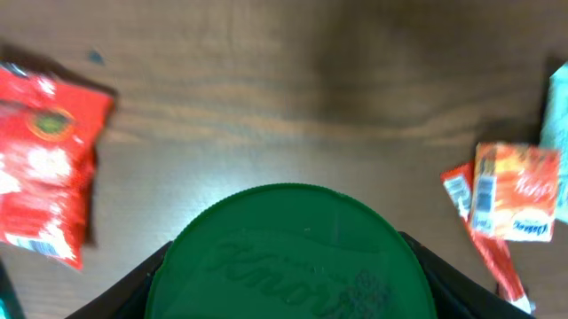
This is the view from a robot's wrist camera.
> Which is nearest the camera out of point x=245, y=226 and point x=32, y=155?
point x=245, y=226
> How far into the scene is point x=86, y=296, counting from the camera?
11.1 in
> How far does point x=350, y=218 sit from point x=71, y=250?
11.1 in
